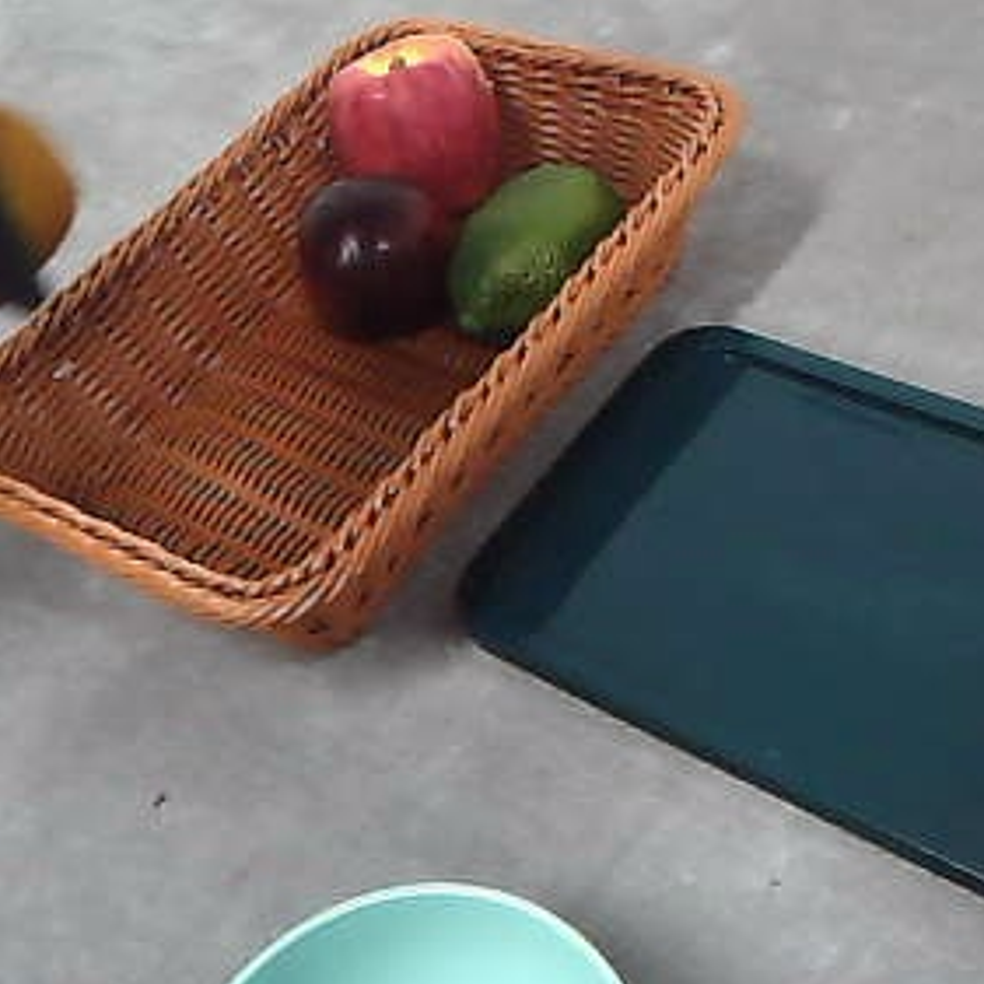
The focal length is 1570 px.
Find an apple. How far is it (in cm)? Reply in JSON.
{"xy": [421, 120], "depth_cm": 61.4}
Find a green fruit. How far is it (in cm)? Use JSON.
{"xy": [530, 246], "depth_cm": 56.9}
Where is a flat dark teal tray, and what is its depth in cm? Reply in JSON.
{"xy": [950, 628], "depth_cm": 48.8}
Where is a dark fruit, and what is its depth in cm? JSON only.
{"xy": [379, 253], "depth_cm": 58.0}
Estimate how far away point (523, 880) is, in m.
0.465
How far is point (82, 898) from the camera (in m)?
0.490
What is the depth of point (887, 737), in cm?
46.8
